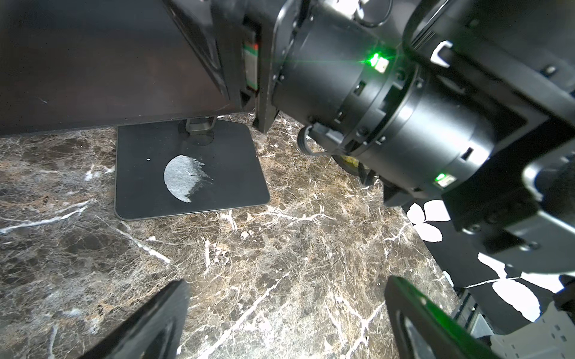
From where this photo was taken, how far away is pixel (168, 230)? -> 307 millimetres
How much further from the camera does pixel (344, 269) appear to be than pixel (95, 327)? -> 220 millimetres
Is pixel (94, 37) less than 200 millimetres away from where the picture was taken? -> yes
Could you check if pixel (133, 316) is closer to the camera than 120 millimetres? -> yes
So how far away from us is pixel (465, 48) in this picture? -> 72 millimetres
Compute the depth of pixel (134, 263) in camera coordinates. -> 266 millimetres
